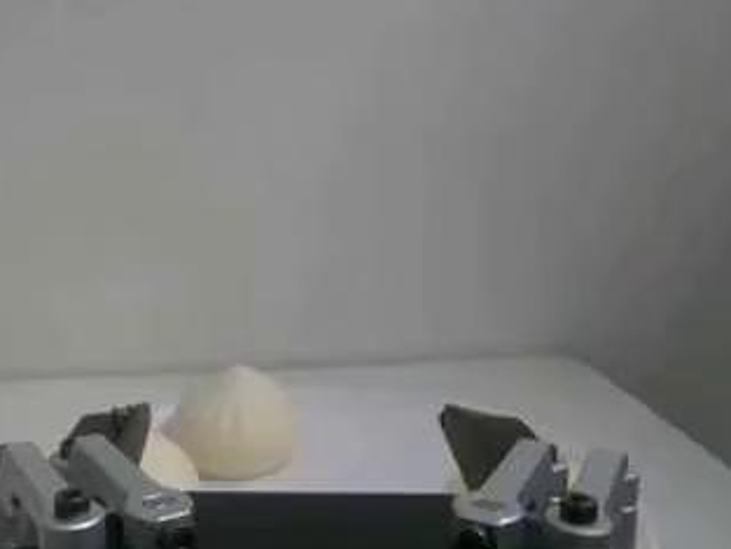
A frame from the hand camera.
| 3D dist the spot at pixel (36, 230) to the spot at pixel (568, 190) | 45 cm |
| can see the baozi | yes |
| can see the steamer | no |
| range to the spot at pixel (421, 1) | 63 cm |
